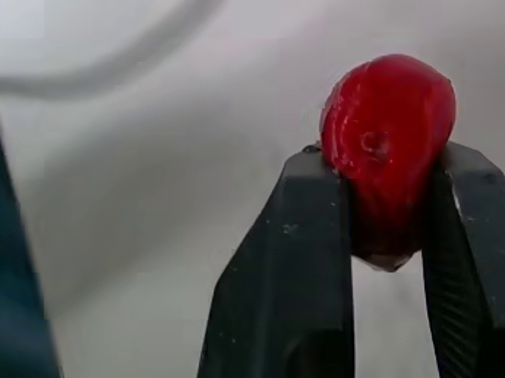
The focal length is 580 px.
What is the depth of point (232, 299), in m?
0.063
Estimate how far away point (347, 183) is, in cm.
7.8
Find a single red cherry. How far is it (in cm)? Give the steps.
Position in the image: (385, 123)
Edges: (321, 142), (429, 171)
Span in the image = sqrt((429 - 321)^2 + (171 - 142)^2) = 112 px
Physical span ≈ 1.6 cm
Distance from the camera = focal length * physical span / span in the image = 580 * 1.6 / 112 = 8.3 cm
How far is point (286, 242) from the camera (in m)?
0.066
